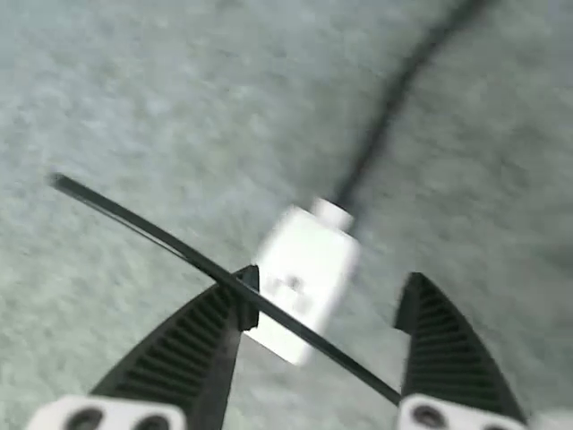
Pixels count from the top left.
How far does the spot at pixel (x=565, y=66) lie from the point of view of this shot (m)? The camera sees the spot at pixel (x=565, y=66) at a depth of 0.14 m.
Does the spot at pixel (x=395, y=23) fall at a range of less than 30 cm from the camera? Yes
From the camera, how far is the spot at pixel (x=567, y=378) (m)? The spot at pixel (x=567, y=378) sits 0.14 m from the camera.
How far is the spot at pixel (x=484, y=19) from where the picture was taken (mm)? The distance from the camera to the spot at pixel (x=484, y=19) is 148 mm.
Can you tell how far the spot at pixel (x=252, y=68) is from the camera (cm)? Seen from the camera, the spot at pixel (x=252, y=68) lies at a depth of 18 cm.
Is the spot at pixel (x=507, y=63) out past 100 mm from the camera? Yes
